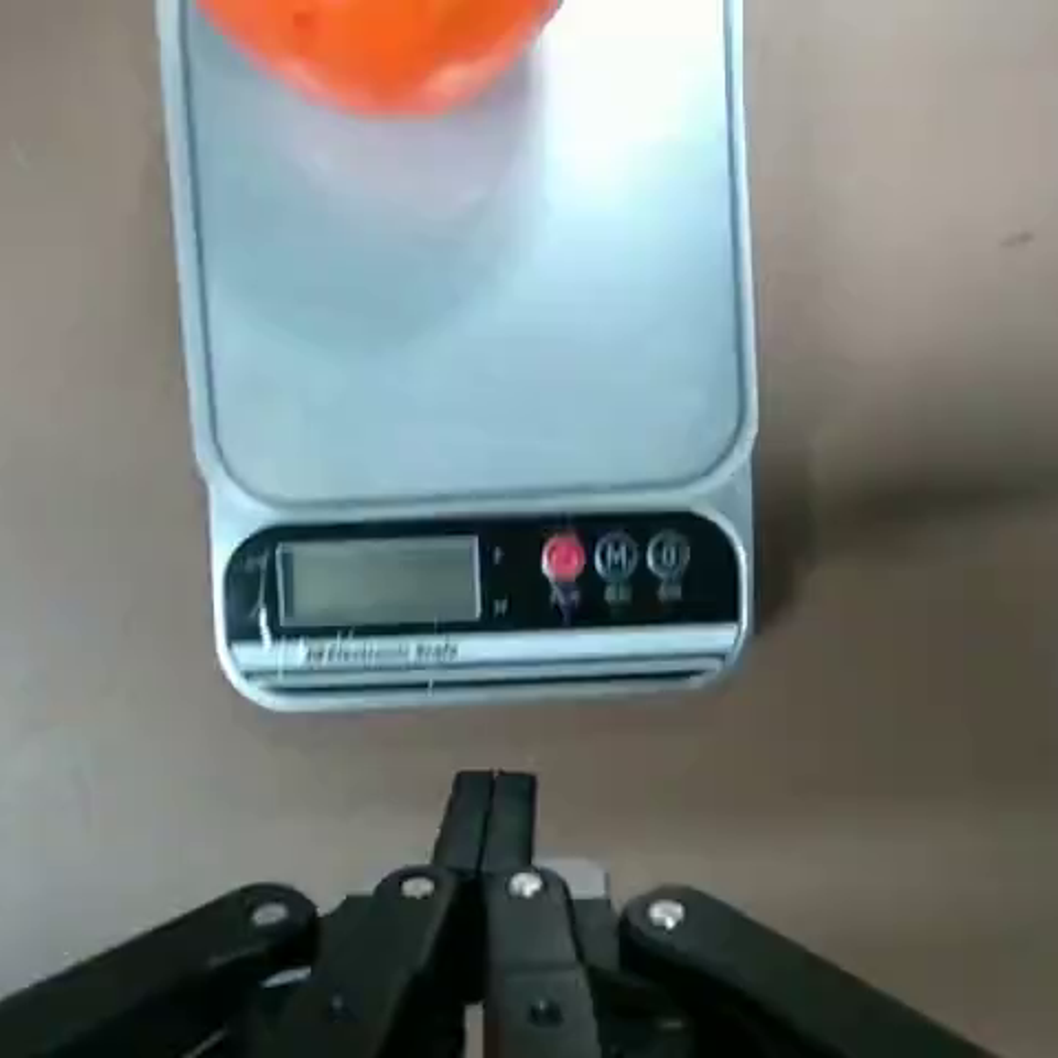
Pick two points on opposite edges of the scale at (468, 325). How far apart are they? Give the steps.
True size ≈ 14.5 cm
Edges: (187, 357), (752, 333)
Apparent size = √((752 − 187)² + (357 − 333)²) = 566 px
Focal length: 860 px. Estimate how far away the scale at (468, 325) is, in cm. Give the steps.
Depth = focal length × true size / apparent size = 860 × 14.5 / 566 = 22.0 cm
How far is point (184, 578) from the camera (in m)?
0.253
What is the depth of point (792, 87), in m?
0.251
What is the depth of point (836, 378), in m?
0.258
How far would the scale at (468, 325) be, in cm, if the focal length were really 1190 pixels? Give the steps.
Depth = focal length × true size / apparent size = 1190 × 14.5 / 566 = 30.5 cm
